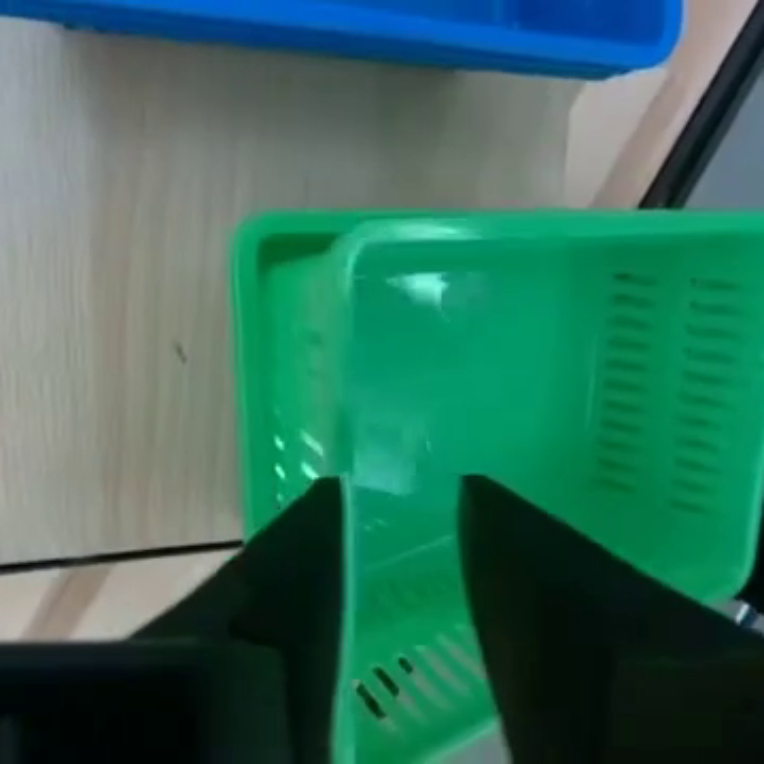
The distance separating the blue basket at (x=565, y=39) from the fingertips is 11 cm.
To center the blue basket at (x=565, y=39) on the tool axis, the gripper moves 4 cm to the right and 8 cm up.
